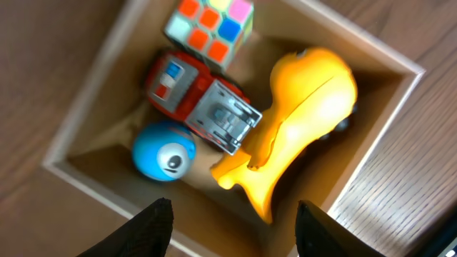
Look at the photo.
In a mirrored copy of the camera image, which side of the colour-tiled cube at pixel x=208, y=27 would the orange round toy at pixel x=313, y=86 appear on: left or right?
(A) left
(B) right
A
If this camera image were flipped horizontally once, which side of the colour-tiled cube at pixel x=208, y=27 would the orange round toy at pixel x=313, y=86 be on: left or right?
(A) left
(B) right
A
Measuring distance in pixels from the image's bottom edge, which of the blue ball at pixel x=164, y=145 or the orange round toy at pixel x=313, y=86 is closer?
(A) the blue ball
(B) the orange round toy
A
